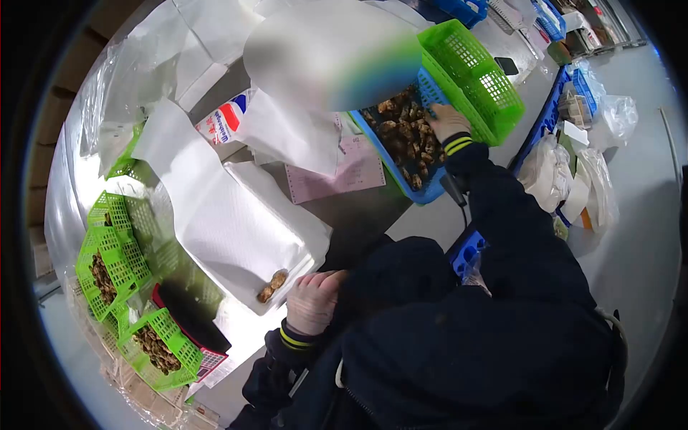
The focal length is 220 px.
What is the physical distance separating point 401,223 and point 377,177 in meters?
0.579

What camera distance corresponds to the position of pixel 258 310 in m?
0.438

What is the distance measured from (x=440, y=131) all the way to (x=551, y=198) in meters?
1.524

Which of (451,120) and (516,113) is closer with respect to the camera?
(451,120)

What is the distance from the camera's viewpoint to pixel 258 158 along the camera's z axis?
0.466 m

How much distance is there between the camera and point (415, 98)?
0.502 m

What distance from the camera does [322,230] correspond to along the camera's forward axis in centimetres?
50.2

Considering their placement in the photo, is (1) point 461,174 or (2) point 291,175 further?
(2) point 291,175

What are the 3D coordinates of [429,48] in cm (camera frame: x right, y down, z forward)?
(19.2, -46.4, 46.0)

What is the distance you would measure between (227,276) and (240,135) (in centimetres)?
32.7

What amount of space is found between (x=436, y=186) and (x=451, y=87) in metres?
0.252

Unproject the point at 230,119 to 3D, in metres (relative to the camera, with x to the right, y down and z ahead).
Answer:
(-0.312, -0.229, 0.428)

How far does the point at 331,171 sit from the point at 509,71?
2.666 feet

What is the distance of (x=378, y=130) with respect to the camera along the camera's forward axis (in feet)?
1.608

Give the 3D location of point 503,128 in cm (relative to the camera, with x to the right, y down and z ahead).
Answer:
(39.9, -24.2, 48.7)

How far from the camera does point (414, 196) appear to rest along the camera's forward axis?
18.47 inches

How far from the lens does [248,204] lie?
0.419 m

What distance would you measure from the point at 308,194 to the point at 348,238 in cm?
16.2

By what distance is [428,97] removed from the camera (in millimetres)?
484

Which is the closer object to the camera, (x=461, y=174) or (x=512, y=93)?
(x=461, y=174)

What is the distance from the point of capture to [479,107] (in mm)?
530
